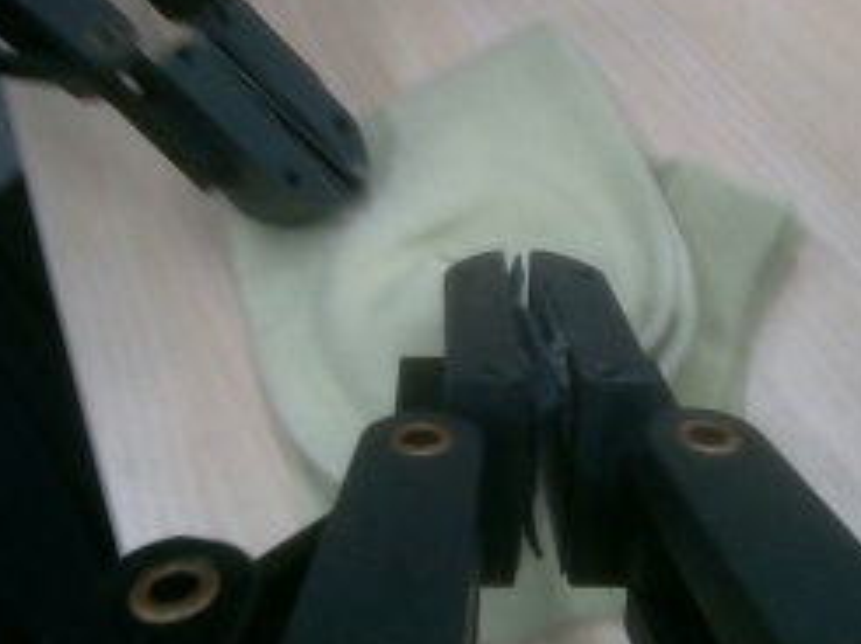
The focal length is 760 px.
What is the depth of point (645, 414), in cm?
7.0
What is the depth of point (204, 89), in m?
0.128
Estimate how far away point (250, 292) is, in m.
0.155
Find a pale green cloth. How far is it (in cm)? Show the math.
Location: (512, 173)
Opposite edges: (250, 316), (748, 189)
Size in pixels = sqrt((748 - 250)^2 + (316 - 189)^2) = 514 px
Real size: about 10.2 cm
Depth = focal length * real size / size in pixels = 760 * 10.2 / 514 = 15.1 cm
